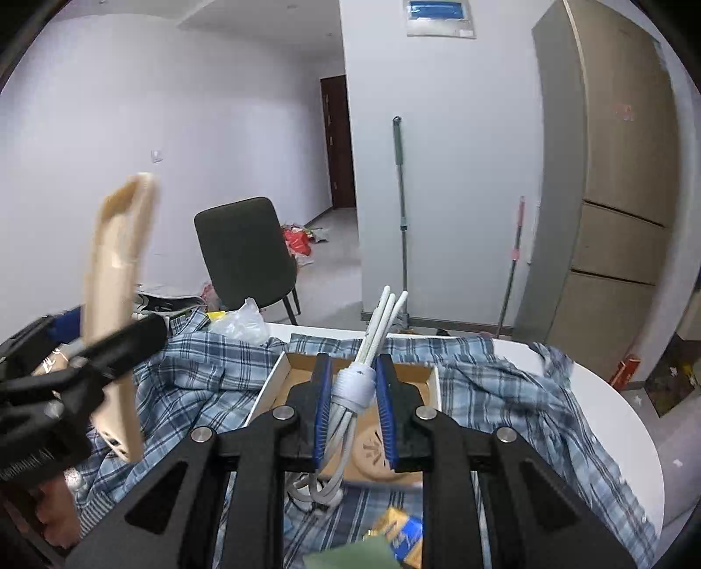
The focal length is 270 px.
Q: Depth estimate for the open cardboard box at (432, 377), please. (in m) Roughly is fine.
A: 0.37
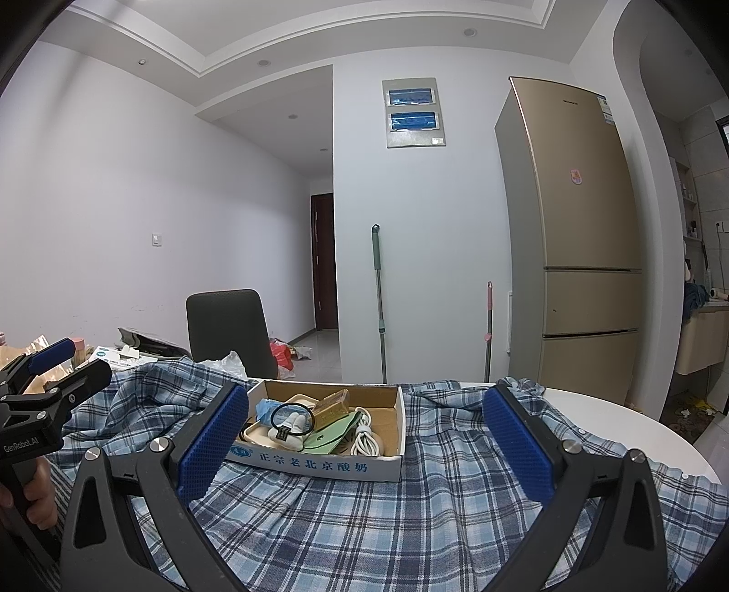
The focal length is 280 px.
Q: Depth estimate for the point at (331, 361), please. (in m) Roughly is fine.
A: 3.03
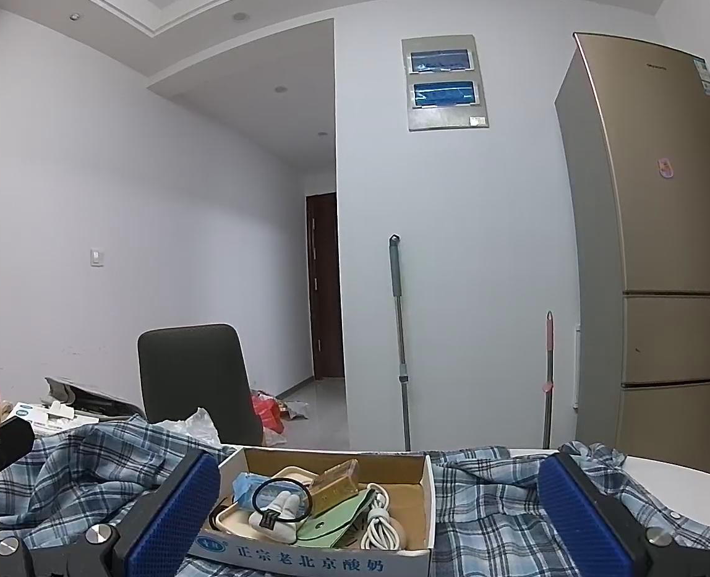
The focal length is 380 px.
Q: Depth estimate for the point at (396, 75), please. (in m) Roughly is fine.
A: 1.51
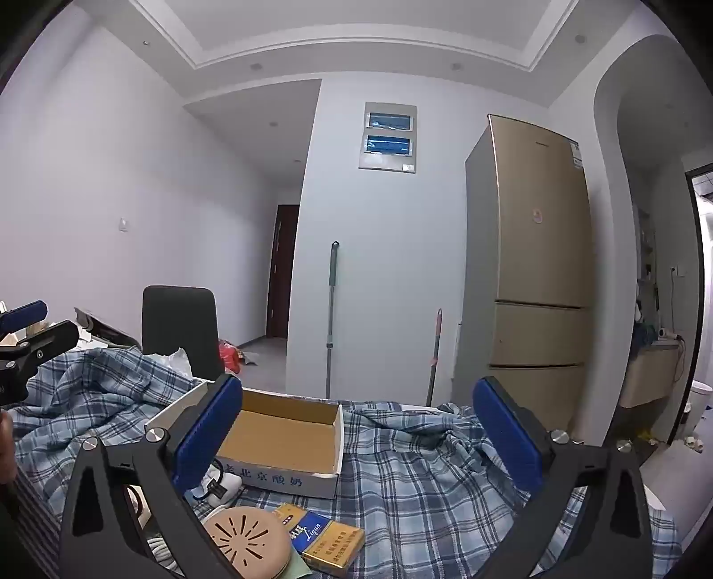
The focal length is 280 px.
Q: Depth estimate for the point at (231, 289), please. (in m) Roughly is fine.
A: 3.11
